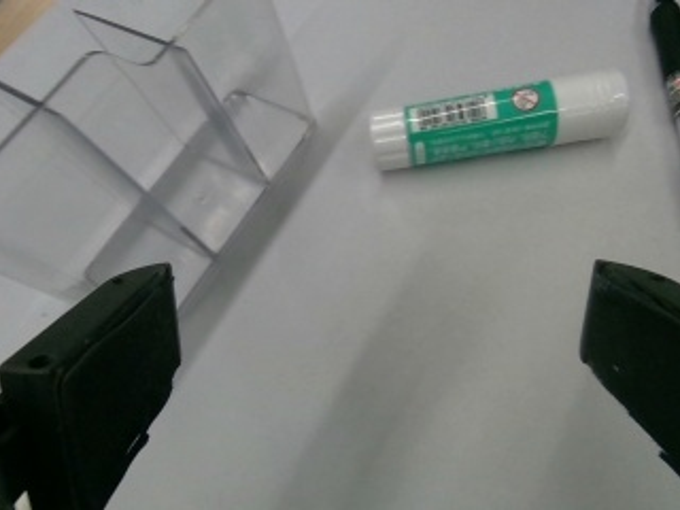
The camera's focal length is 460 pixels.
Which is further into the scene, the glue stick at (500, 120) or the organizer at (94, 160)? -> The glue stick is more distant.
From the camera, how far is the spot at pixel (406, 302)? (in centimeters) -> That's 17.9 centimeters.
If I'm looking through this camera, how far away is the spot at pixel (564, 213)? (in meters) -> Roughly 0.181 meters from the viewpoint.
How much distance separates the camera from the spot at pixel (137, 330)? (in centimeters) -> 7.6 centimeters.
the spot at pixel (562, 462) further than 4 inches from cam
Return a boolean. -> true
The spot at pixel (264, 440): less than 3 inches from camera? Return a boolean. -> false
